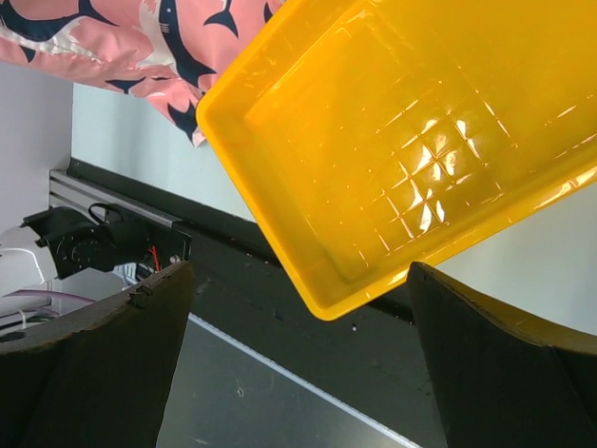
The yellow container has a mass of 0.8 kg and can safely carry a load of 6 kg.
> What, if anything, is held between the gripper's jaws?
Nothing
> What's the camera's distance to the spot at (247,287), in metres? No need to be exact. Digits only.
0.47
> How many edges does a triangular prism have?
A triangular prism has nine edges.
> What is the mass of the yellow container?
The yellow container has a mass of 0.8 kg.
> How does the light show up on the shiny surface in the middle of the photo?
It shows up as bright, glossy reflections broken into a grid-like pattern.
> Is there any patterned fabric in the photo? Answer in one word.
Yes
